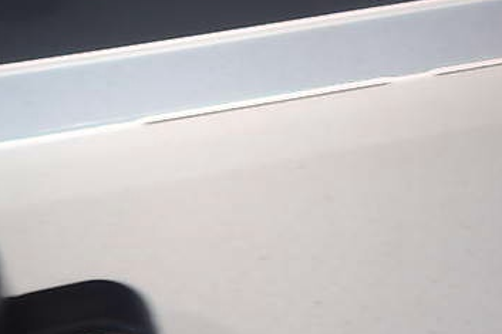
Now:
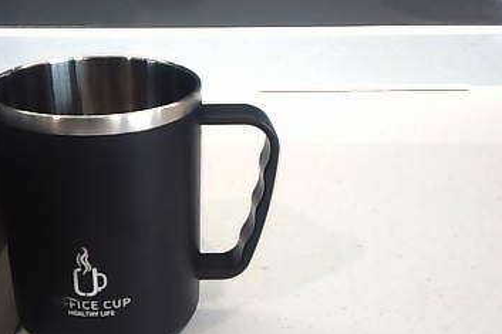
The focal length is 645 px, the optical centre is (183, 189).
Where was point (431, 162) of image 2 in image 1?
[371, 202]
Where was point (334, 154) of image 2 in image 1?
[251, 209]
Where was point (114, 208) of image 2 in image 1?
out of view
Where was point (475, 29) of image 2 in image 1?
[384, 10]
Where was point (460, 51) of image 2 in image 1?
[371, 39]
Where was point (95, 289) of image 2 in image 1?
out of view
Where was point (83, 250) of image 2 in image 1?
out of view
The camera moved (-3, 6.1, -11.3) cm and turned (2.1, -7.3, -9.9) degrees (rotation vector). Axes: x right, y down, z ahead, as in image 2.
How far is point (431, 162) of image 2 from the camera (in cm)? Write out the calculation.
Match in image 1: (371, 202)
Lens distortion: small
Without the rotation = (371, 202) rotated by (-2.1, 7.3, 9.9) degrees = (457, 268)
Shift in y = 268 − 162 = 106 px
Pixels from centre = 268 − 189 = 79 px
Depth = (focal length × move down − pixels from centre × move ahead) / shift = (645 × 6.1 − 79 × (-11.3)) / 106 = (3934.5 − (-892.7)) / 106 = 4827.2 / 106 = 45.5 cm
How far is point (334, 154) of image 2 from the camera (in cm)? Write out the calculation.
Match in image 1: (251, 209)
Lens distortion: small
Without the rotation = (251, 209) rotated by (-2.1, 7.3, 9.9) degrees = (329, 252)
Shift in y = 252 − 154 = 98 px
Pixels from centre = 252 − 189 = 63 px
Depth = (focal length × move down − pixels from centre × move ahead) / shift = (645 × 6.1 − 63 × (-11.3)) / 98 = (3934.5 − (-711.9)) / 98 = 4646.4 / 98 = 47.4 cm
